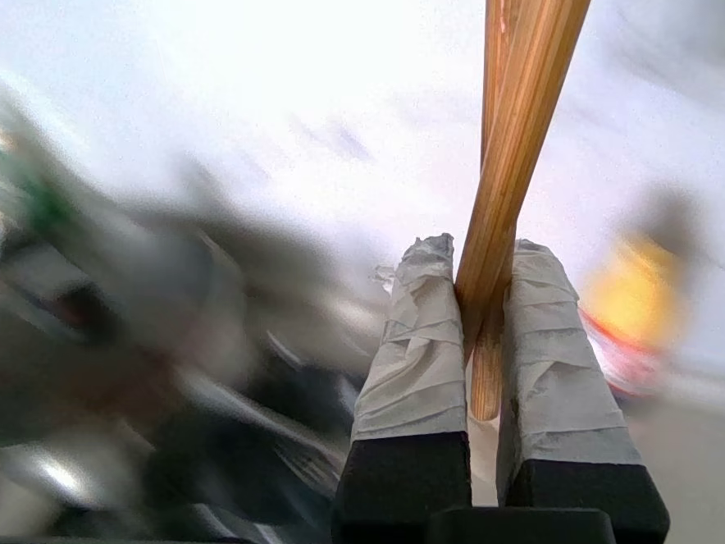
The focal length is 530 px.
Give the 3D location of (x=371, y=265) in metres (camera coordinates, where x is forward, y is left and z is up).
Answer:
(0.545, -0.012, 0.007)

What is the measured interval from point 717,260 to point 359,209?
298mm

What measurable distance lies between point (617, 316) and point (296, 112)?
304 millimetres

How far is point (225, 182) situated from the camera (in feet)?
1.822

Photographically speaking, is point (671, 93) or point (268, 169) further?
point (268, 169)

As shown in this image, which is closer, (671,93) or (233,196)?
(671,93)

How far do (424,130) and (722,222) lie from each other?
22.1 cm

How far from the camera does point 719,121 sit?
11.85 inches

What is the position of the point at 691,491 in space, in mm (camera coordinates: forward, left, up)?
(397, -264, -176)

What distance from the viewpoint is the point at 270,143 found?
1.628 feet

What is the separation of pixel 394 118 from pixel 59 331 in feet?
1.203

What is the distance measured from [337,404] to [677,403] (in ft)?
1.005

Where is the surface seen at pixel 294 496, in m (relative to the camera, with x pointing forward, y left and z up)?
(0.461, 0.056, -0.191)

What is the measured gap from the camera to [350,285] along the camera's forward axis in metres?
0.578

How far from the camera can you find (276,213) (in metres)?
0.555

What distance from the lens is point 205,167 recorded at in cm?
55.4

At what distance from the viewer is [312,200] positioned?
0.522 metres

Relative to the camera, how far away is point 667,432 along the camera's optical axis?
41.7 centimetres

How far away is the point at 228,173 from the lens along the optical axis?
1.794ft

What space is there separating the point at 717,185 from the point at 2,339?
0.612m
